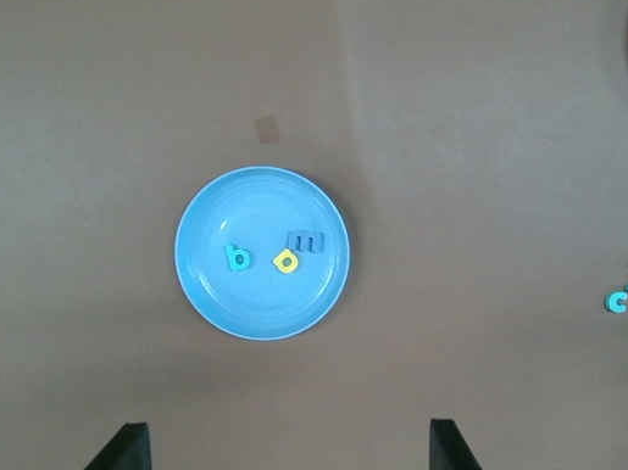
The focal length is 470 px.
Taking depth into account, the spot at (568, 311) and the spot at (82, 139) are 60.9 centimeters apart.
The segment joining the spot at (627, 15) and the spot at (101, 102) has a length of 60.8 centimeters.
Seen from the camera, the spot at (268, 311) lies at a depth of 55.6 centimeters.
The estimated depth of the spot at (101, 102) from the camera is 55.3 centimeters.
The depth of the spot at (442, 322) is 55.8 centimeters.
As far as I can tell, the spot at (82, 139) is 55.7 centimeters from the camera.
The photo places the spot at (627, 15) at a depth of 53.2 centimeters.
